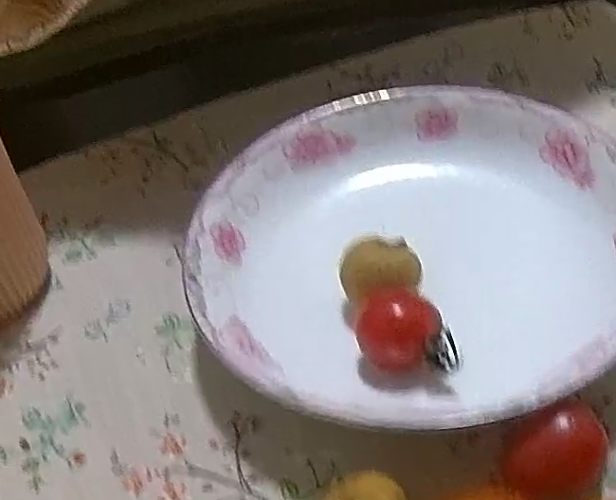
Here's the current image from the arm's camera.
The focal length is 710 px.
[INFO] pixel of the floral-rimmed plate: (299, 163)
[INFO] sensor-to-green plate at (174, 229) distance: not in view
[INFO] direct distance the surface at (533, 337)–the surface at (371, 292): 60 mm
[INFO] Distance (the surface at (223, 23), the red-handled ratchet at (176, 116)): not in view
